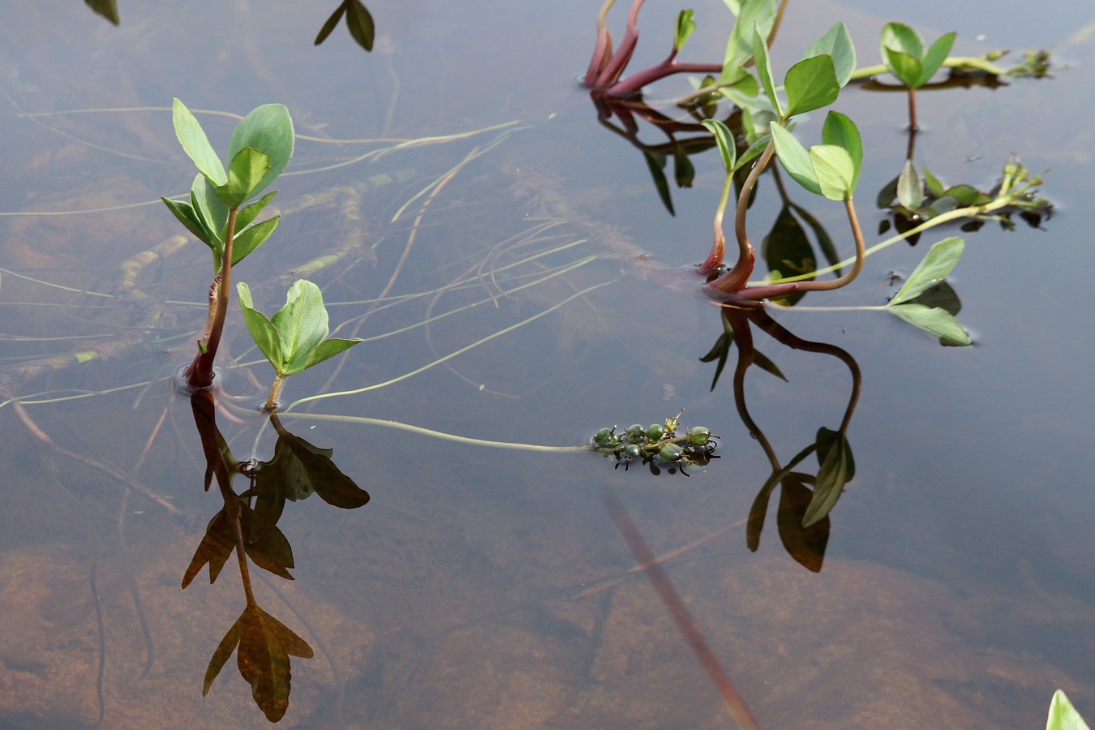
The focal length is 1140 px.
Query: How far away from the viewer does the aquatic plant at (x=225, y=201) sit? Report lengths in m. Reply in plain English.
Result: In this image, the depth of the aquatic plant at (x=225, y=201) is roughly 0.360 m.
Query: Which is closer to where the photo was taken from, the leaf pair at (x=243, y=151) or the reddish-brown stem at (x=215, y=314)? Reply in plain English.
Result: In the depth comparison of the leaf pair at (x=243, y=151) and the reddish-brown stem at (x=215, y=314), the closer one is the leaf pair.
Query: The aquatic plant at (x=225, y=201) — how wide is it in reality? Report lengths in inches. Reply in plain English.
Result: The aquatic plant at (x=225, y=201) measures 1.5 in across.
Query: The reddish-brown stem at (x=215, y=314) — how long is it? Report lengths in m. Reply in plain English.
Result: Physically, the reddish-brown stem at (x=215, y=314) is about 0.063 m in length.
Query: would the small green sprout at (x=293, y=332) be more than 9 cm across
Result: no
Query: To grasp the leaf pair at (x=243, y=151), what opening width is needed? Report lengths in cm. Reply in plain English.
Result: The real width of the leaf pair at (x=243, y=151) is roughly 3.4 cm.
